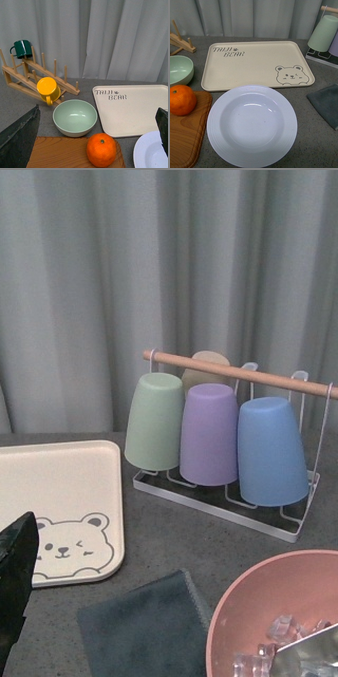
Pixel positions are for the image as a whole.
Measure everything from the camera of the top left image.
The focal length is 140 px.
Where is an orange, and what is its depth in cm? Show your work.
Position in the image: (102, 149)
Endpoints: (86, 150), (116, 150)
Size in pixels = 116 - 86 = 30 px
Physical size ≈ 7.0 cm
Depth = focal length * physical size / size in pixels = 140 * 7.0 / 30 = 32.7 cm
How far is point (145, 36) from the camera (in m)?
0.609
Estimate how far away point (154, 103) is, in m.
0.593
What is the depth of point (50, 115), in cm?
49.7
